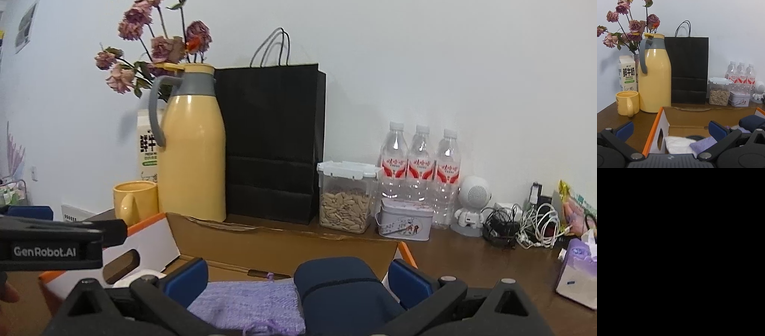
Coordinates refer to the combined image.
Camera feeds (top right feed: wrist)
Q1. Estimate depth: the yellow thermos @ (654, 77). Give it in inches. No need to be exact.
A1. 17

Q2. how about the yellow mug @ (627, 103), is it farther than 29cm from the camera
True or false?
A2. true

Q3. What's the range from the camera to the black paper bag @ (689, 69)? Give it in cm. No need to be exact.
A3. 56

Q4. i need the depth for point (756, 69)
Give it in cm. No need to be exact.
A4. 65

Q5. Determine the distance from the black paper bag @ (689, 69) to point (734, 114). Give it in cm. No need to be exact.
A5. 31

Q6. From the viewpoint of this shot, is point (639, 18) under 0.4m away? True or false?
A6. false

